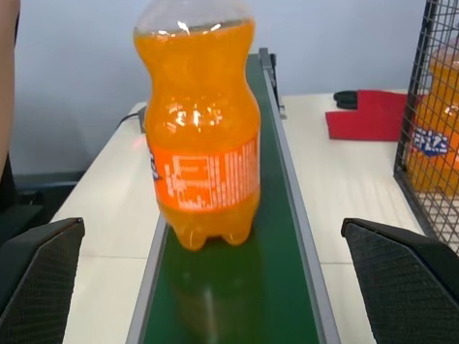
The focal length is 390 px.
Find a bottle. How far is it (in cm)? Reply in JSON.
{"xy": [194, 34], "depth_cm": 16.7}
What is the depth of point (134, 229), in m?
0.385
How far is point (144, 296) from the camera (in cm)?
19.0
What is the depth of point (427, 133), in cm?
32.9
